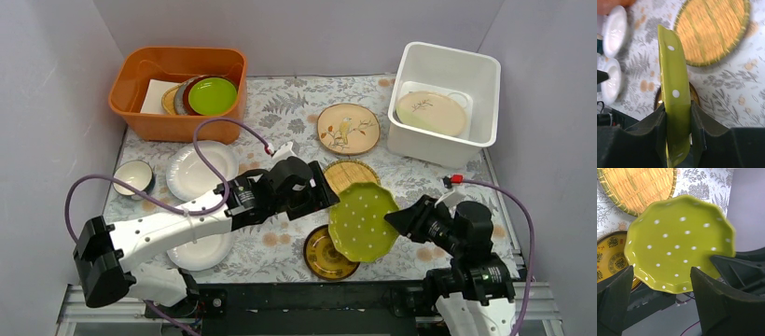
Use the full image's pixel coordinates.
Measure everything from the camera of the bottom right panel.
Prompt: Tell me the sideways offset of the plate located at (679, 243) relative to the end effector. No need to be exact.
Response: Right by 0.03 metres

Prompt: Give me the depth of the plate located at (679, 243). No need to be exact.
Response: Approximately 0.25 metres

